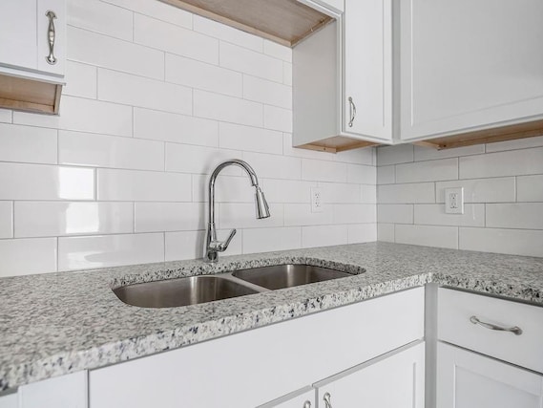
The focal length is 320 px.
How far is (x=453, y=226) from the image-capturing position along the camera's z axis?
149 cm

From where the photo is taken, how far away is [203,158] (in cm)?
118

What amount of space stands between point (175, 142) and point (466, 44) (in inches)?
43.6

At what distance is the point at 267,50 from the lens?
4.50 ft

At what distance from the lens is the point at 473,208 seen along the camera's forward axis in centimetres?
143

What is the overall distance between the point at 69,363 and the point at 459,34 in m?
1.50

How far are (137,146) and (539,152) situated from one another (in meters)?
1.46

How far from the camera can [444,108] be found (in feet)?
4.11

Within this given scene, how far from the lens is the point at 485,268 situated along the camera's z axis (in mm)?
1042

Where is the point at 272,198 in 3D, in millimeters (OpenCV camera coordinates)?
(3, -25, 1375)

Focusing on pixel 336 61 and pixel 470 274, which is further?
pixel 336 61

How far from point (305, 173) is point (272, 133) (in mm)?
249

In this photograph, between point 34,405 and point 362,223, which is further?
point 362,223

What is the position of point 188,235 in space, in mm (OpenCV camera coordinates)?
(-298, 113, 1143)

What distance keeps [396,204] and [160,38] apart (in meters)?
1.34

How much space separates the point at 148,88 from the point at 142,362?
874mm

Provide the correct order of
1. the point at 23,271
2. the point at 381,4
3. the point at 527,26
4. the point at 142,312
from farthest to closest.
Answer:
the point at 381,4 > the point at 527,26 > the point at 23,271 > the point at 142,312

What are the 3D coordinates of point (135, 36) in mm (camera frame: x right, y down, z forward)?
(-446, -549, 1041)

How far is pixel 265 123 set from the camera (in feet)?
4.47

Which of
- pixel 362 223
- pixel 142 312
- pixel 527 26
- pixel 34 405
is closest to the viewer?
pixel 34 405

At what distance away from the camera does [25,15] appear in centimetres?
65

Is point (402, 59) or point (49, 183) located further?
point (402, 59)

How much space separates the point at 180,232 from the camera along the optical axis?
1.13 metres
